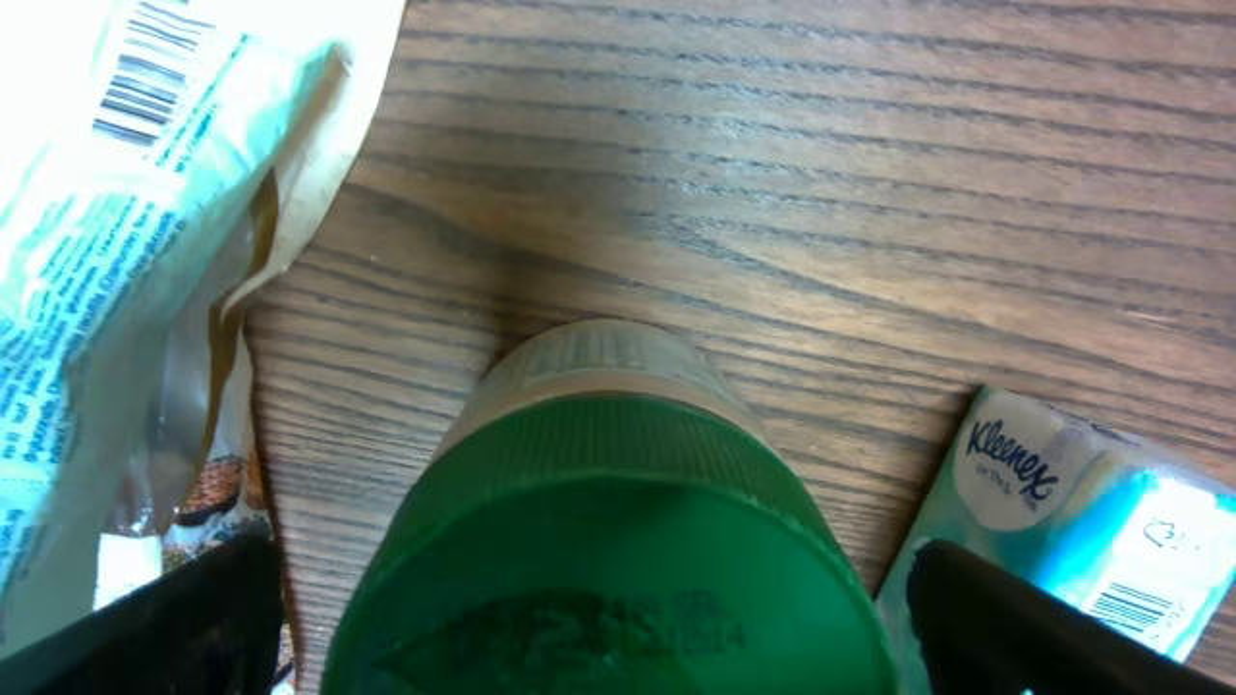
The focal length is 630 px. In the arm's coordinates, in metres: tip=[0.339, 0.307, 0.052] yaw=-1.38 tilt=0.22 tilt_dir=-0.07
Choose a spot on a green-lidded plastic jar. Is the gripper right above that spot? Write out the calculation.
Green-lidded plastic jar: at (611, 558)
Going straight down, the gripper lands at: (598, 438)
Offset right in the image ≈ -0.001 m
Offset up in the image ≈ 0.021 m (measured in the arm's xy plane; from this camera angle, the point appears below the landing spot)
Image right, in the arm's axes = (cos(yaw), sin(yaw)) = (cos(-1.38), sin(-1.38)) = (0.190, -0.982)
Image up, in the arm's axes = (-sin(yaw), cos(yaw)) = (0.982, 0.190)
Move = offset right × image right + offset up × image up = -0.001 × (0.190, -0.982) + 0.021 × (0.982, 0.190) = (0.020, 0.005) m
Target = tip + move = (0.339, 0.307) + (0.020, 0.005) = (0.359, 0.312) m
Distance to move = √(0.020² + 0.005²) = 0.021 m
Lined up (within 0.02 m)? 0.021 ≥ 0.02, so no
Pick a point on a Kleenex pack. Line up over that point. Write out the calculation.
Kleenex pack: at (1063, 495)
Going straight down, the gripper lands at: (598, 438)
Offset right in the image ≈ 0.082 m
Offset up in the image ≈ 0.004 m
Image right, in the arm's axes = (cos(yaw), sin(yaw)) = (cos(-1.38), sin(-1.38)) = (0.190, -0.982)
Image up, in the arm's axes = (-sin(yaw), cos(yaw)) = (0.982, 0.190)
Move = offset right × image right + offset up × image up = 0.082 × (0.190, -0.982) + 0.004 × (0.982, 0.190) = (0.020, -0.080) m
Target = tip + move = (0.339, 0.307) + (0.020, -0.080) = (0.359, 0.227) m
Distance to move = √(0.020² + (-0.080)²) = 0.082 m
Lined up before the move (within 0.02 m)? 0.082 ≥ 0.02, so no
